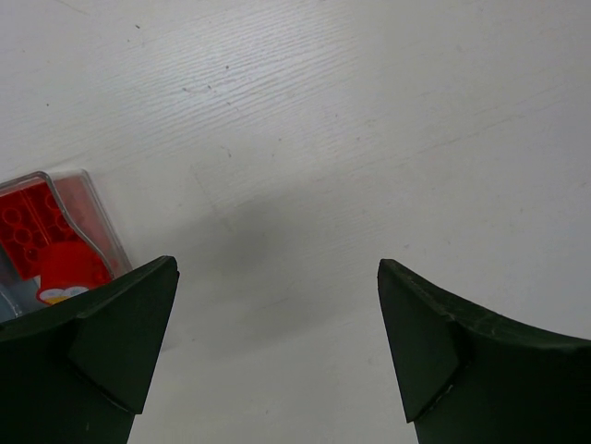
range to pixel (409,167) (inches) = 12.5
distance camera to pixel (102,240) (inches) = 11.2
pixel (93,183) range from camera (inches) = 11.4
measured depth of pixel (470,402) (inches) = 2.9
